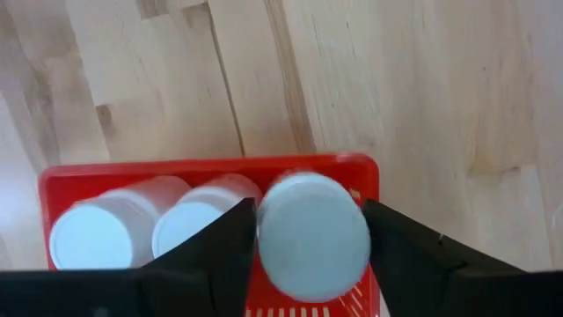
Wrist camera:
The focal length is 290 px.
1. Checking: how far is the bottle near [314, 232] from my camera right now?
9.5 centimetres
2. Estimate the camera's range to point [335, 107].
18.1 centimetres
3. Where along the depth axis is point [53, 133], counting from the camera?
19.0 centimetres
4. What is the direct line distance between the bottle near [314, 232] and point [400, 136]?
11.5 centimetres
